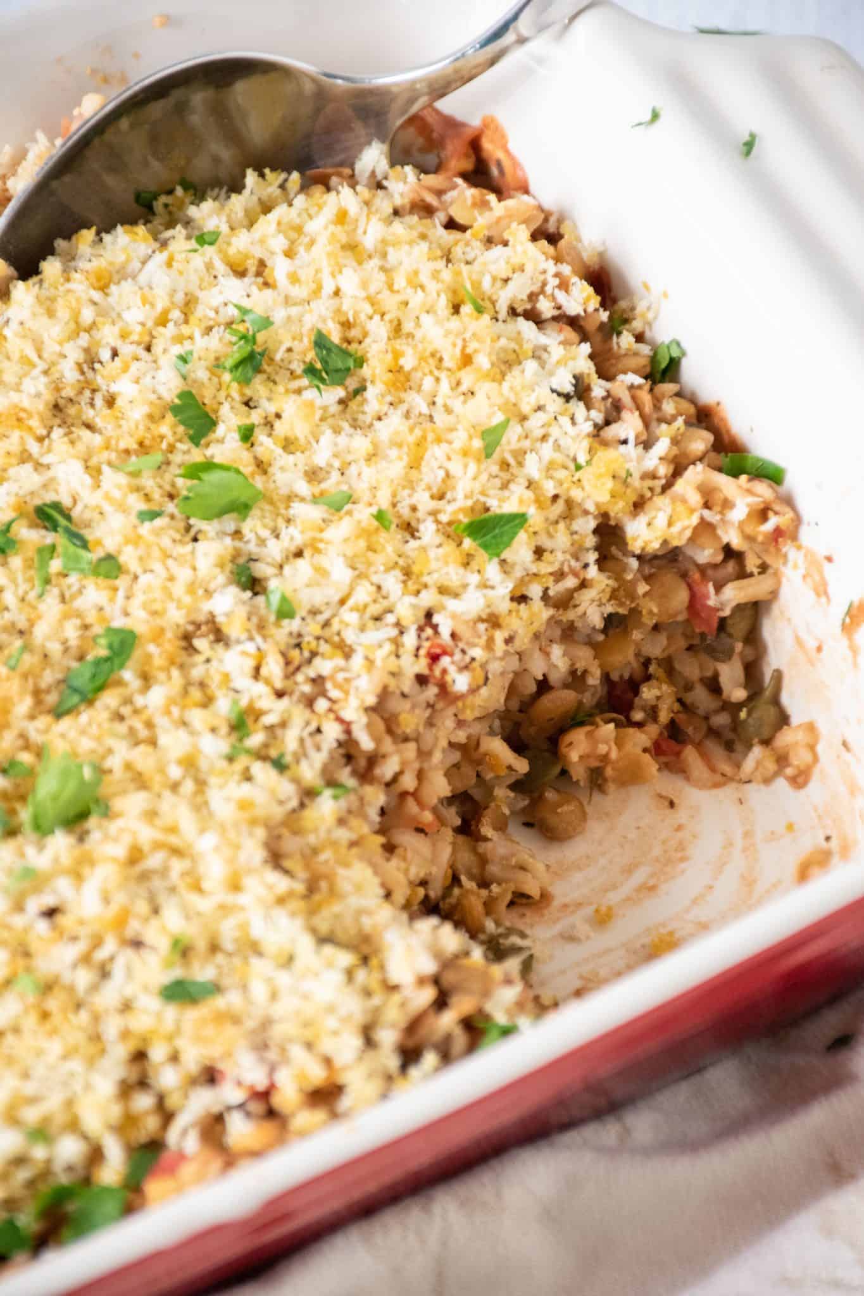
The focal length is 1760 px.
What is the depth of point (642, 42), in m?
0.309
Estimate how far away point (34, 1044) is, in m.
0.232
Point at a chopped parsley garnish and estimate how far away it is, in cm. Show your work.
Location: (96, 669)
Edge pixels: (56, 717), (130, 630)
Span in pixels = √((130 - 56)² + (717 - 630)²) = 114 px
True span ≈ 1.7 cm
Depth = focal length × true span / span in pixels = 1760 × 1.7 / 114 = 26.2 cm
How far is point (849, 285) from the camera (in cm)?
28.7
